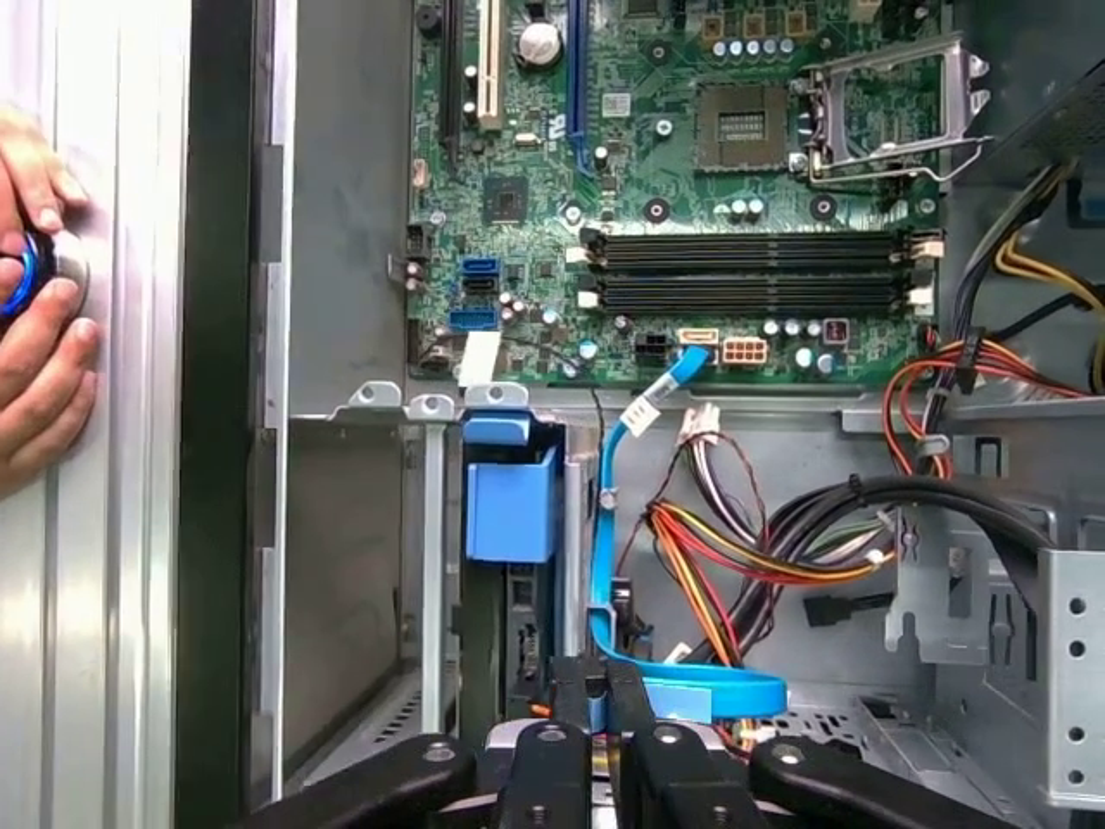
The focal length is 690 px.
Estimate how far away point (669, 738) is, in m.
0.109
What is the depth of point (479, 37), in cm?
33.2
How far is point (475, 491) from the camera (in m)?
0.186
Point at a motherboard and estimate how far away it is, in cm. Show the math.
Pixel: (650, 177)
Edge pixels: (411, 194), (938, 194)
Size in the image = 938 − 411 = 527 px
Physical size ≈ 24.7 cm
Distance = focal length × physical size / size in the image = 690 × 24.7 / 527 = 32.3 cm
